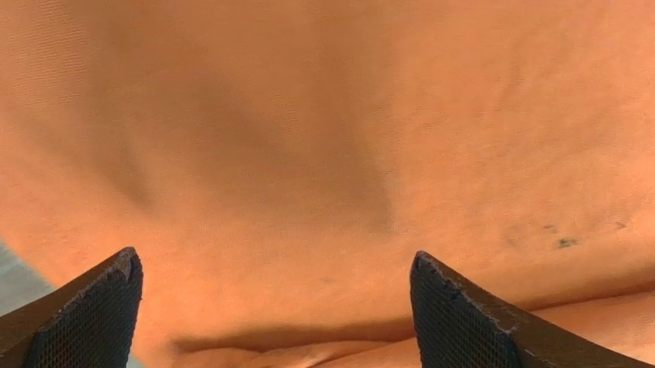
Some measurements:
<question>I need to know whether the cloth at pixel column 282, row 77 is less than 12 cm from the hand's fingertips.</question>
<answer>Yes.</answer>
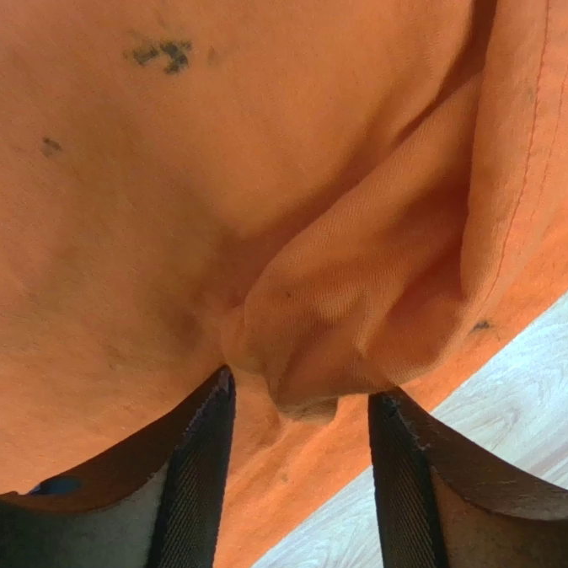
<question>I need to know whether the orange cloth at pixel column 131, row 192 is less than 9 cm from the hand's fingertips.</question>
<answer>Yes.</answer>
